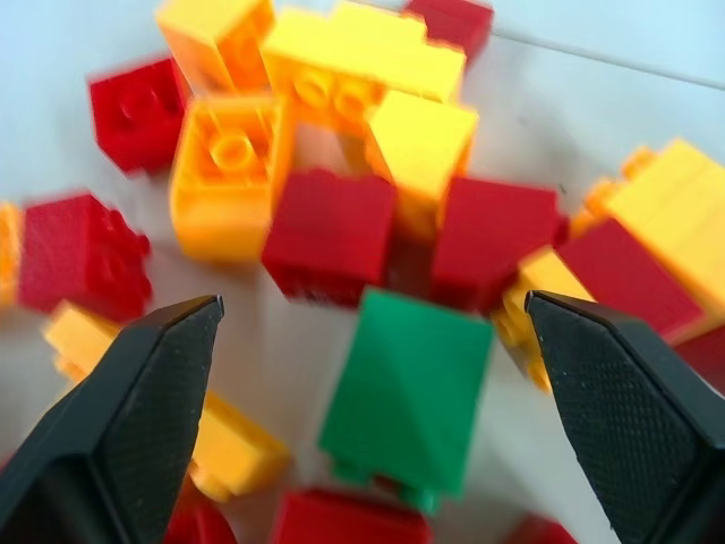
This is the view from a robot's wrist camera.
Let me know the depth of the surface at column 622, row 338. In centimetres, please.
7.1 cm
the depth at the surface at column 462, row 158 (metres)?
0.132 m
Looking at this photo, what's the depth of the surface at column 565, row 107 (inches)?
6.5 in
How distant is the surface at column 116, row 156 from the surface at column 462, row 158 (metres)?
0.113 m
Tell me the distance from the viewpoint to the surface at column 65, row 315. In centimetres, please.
11.2 cm
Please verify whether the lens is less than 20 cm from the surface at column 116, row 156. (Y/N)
Y
